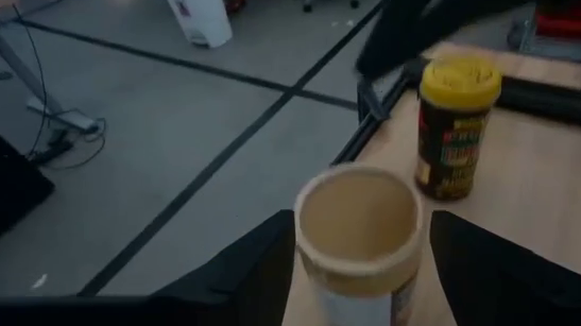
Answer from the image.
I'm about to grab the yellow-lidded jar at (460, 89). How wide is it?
Probably around 4.3 centimeters.
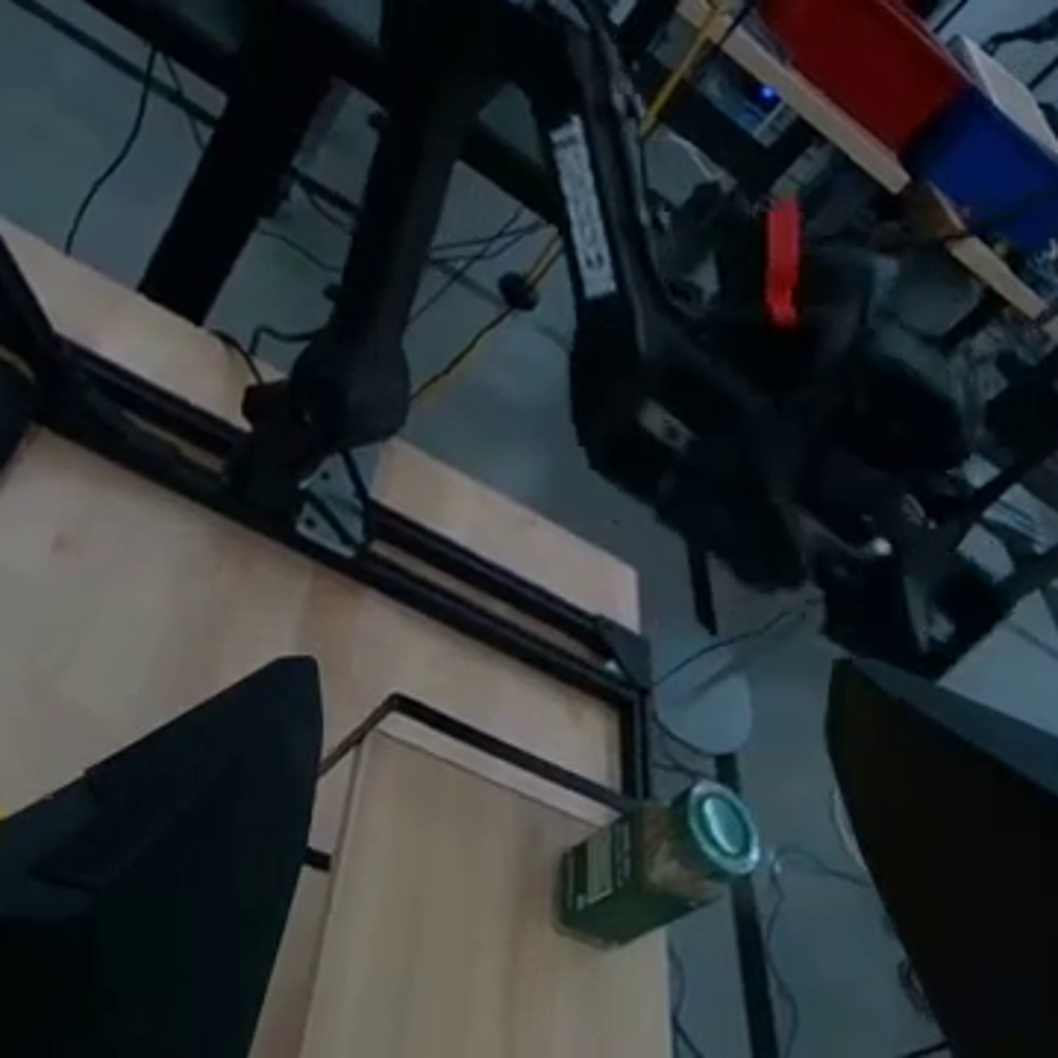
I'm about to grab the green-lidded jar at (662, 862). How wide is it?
Probably around 5.1 centimeters.
